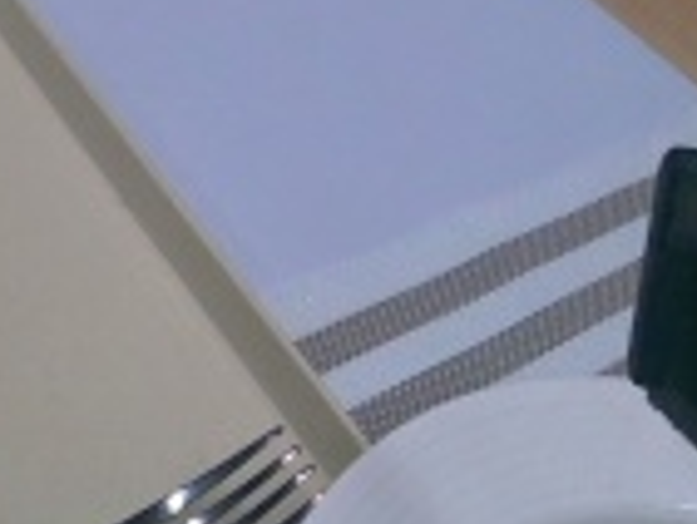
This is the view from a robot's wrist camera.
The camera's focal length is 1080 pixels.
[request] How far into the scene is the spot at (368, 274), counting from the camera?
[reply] 31.5 centimetres
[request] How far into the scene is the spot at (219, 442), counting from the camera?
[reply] 26.2 centimetres
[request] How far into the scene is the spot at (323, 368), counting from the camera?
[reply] 28.8 centimetres
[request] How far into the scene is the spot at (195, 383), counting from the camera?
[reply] 27.0 centimetres
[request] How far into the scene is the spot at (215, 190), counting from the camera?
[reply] 31.6 centimetres
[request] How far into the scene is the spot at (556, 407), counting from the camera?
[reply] 26.2 centimetres
